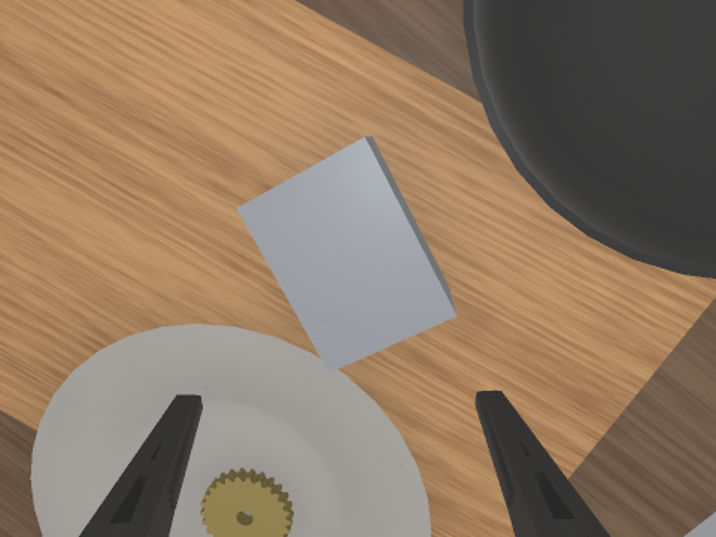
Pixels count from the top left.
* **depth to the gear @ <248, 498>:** 26.2 cm.
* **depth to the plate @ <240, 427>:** 26.2 cm.
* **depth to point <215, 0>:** 21.8 cm.
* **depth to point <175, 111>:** 23.1 cm.
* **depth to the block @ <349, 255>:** 20.0 cm.
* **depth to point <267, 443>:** 26.3 cm.
